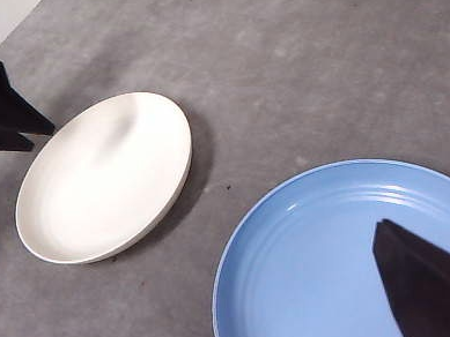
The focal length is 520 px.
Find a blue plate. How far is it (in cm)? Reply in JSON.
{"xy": [303, 321], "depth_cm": 35.7}
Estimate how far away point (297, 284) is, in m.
0.374
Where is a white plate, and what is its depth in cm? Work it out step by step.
Position in the image: (102, 182)
Endpoints: (32, 252), (177, 107)
Apparent size = sqrt((177 - 32)^2 + (252 - 107)^2) = 205 px
True size: about 19.6 cm
Depth = focal length * true size / apparent size = 520 * 19.6 / 205 = 49.7 cm
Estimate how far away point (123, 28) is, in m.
0.721
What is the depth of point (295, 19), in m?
0.571
